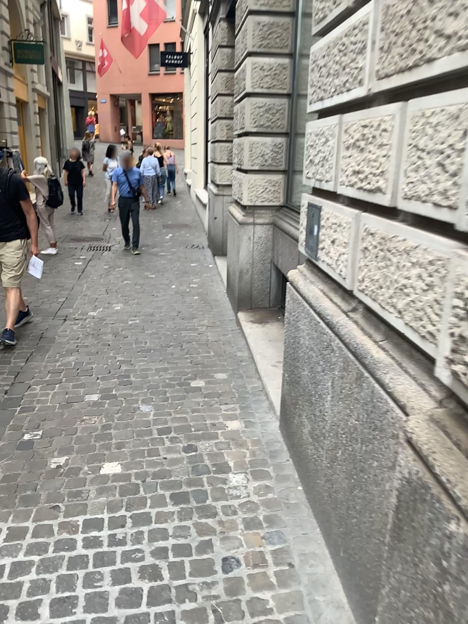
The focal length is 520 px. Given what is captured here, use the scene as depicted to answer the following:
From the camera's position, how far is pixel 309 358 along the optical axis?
221 cm

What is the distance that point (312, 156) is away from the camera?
2.30m

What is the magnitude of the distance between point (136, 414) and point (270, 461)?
0.90 m

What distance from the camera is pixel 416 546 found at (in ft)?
3.63

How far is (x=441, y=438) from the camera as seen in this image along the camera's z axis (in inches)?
41.8

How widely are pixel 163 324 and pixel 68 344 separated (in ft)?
2.79

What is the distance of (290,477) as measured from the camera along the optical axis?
7.86 feet

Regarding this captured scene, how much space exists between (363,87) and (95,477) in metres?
1.98

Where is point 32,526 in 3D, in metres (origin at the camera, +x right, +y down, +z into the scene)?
(-0.81, 0.89, 2.08)

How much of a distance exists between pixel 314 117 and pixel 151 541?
6.13 ft

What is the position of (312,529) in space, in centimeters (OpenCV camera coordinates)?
(31, 89, 207)

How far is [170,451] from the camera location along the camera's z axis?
8.70ft

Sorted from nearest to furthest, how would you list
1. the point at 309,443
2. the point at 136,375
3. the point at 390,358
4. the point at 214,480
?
1. the point at 390,358
2. the point at 309,443
3. the point at 214,480
4. the point at 136,375

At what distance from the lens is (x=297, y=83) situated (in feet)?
14.4

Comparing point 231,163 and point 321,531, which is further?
point 231,163

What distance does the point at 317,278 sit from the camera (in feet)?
7.59

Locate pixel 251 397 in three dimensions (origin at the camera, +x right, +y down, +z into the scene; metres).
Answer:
(0.11, 0.58, 3.24)

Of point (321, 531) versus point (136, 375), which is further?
point (136, 375)

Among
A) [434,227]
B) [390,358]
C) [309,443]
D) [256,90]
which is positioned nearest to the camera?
[434,227]

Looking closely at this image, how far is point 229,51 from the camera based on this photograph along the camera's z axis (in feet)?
15.7

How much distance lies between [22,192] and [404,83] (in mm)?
3776

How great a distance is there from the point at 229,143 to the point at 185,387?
8.55ft

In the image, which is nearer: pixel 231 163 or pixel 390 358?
pixel 390 358
